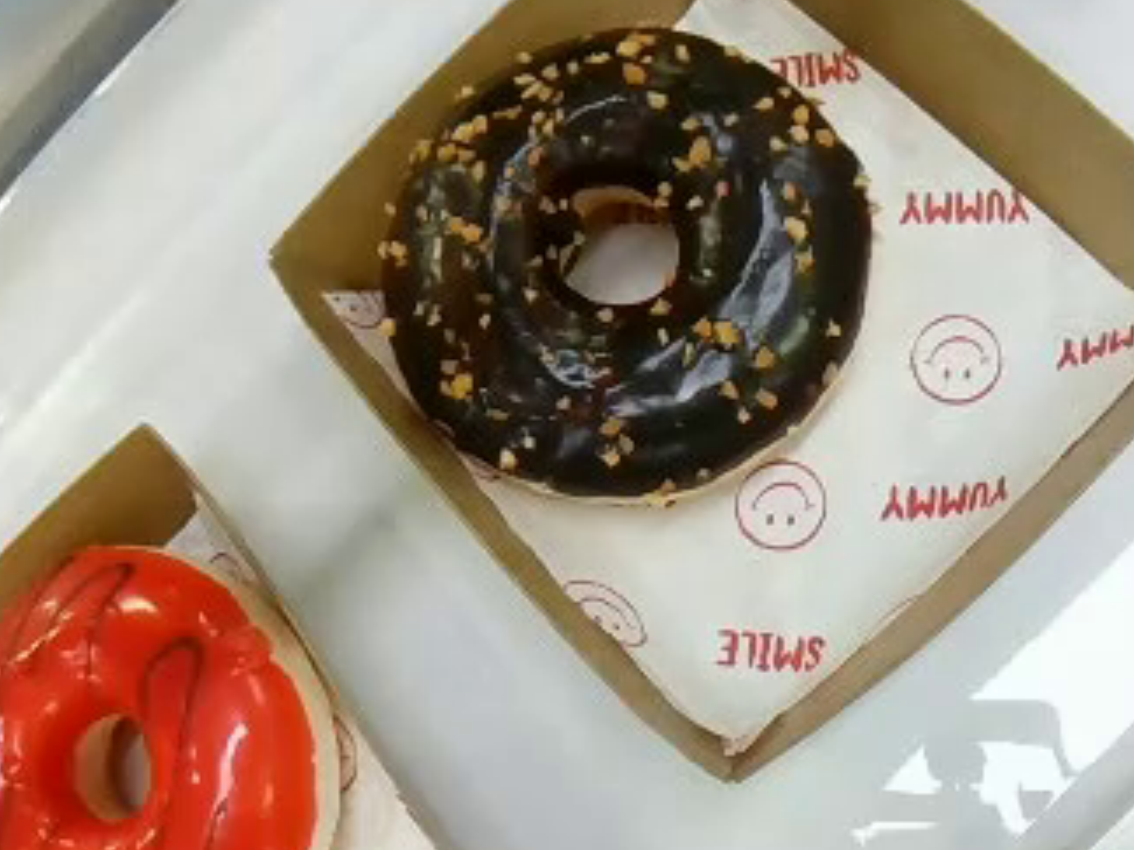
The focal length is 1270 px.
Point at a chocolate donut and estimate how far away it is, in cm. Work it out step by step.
Pixel: (568, 390)
Opposite edges: (383, 262), (866, 262)
Size in pixels = 866 - 383 = 483 px
Physical size: about 8.9 cm
Depth = focal length * physical size / size in pixels = 1270 * 8.9 / 483 = 23.4 cm
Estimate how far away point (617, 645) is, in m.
0.24
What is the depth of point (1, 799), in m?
0.22
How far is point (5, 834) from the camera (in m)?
0.22
